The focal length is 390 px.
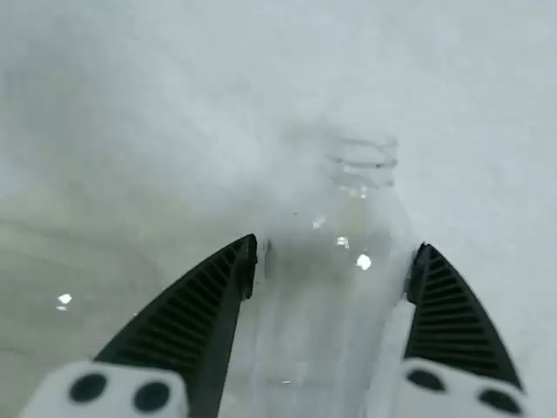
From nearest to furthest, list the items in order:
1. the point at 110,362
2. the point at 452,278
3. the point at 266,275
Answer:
the point at 110,362 < the point at 452,278 < the point at 266,275

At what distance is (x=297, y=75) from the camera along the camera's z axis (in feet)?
0.402

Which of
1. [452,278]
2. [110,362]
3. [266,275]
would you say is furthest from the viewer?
[266,275]

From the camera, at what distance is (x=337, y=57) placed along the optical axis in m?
0.120

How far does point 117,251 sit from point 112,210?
0.017m

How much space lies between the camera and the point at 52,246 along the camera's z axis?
0.496 feet

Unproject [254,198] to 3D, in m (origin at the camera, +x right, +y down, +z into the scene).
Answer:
(-0.012, -0.004, 0.138)

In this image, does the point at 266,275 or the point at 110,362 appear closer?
the point at 110,362

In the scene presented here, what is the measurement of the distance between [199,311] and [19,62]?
10.2 cm

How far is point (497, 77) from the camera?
0.392 feet

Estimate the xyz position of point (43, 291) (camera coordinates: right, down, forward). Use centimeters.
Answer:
(-9.8, 3.3, 15.9)

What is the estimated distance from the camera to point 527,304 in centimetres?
14.6

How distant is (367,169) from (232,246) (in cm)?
5.2

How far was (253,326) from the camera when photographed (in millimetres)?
160

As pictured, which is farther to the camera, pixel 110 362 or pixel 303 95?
pixel 303 95

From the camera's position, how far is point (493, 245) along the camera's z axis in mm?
140

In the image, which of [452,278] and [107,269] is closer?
[452,278]

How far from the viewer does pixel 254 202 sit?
13.9 cm

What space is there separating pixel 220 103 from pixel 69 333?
118mm

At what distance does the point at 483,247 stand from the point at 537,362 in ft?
0.183

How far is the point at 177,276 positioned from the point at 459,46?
124 mm

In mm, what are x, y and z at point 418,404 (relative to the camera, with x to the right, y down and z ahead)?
(24, 36, 72)

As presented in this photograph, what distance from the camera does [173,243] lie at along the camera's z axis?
14.7cm
